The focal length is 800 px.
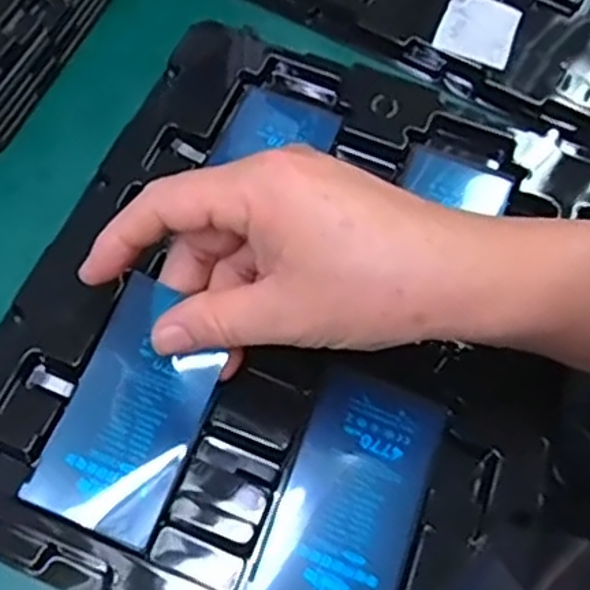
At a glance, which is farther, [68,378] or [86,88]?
[86,88]

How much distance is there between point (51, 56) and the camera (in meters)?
0.383

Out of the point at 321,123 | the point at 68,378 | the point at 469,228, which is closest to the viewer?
the point at 469,228

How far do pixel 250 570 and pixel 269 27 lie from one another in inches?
10.73

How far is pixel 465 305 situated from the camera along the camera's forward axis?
10.29 inches

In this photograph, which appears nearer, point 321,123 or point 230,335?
point 230,335

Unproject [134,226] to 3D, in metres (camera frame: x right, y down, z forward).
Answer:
(-0.058, -0.025, 0.283)

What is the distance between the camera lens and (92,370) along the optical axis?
30.6cm

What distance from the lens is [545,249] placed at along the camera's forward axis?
268 mm

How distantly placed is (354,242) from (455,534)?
0.388 ft

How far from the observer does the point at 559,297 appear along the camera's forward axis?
0.263 meters

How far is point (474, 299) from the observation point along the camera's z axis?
261mm

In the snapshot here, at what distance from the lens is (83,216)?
13.65 inches

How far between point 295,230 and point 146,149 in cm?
13.1

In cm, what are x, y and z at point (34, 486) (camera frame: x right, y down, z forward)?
(-9.4, 6.9, 28.5)

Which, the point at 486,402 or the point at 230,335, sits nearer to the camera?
the point at 230,335

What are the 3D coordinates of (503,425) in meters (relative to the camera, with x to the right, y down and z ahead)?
(0.082, 0.051, 0.322)

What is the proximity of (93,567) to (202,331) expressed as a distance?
91 mm

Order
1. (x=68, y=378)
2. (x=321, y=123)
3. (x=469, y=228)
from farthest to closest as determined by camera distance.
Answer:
(x=321, y=123) → (x=68, y=378) → (x=469, y=228)

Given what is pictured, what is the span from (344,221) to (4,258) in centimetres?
15.9

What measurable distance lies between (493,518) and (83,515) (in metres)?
0.150

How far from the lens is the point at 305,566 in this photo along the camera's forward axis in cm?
28.7

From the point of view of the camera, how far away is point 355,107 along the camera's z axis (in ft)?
1.284
